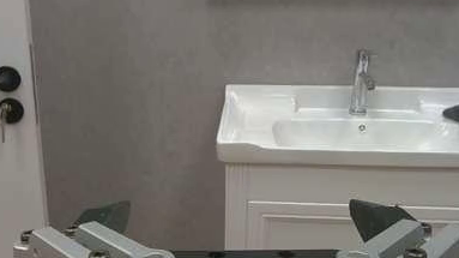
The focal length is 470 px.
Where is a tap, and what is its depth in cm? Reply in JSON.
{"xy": [364, 83], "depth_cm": 134.1}
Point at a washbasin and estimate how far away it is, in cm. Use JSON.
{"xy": [271, 124], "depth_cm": 133.0}
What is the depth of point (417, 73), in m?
1.439
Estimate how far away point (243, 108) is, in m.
1.423
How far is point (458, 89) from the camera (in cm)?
143.5
